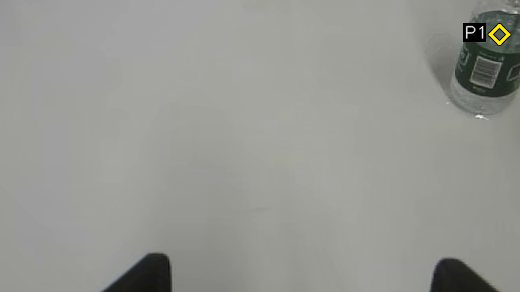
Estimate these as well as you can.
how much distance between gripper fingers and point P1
36 cm.
